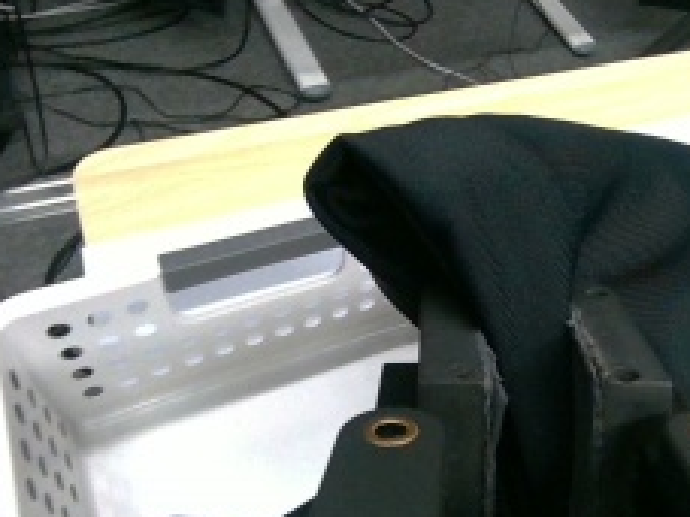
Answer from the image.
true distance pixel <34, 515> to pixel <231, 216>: 234 mm
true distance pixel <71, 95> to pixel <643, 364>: 1571 mm
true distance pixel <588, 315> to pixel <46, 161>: 1421 mm
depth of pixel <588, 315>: 85 mm
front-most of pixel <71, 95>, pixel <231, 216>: pixel <231, 216>
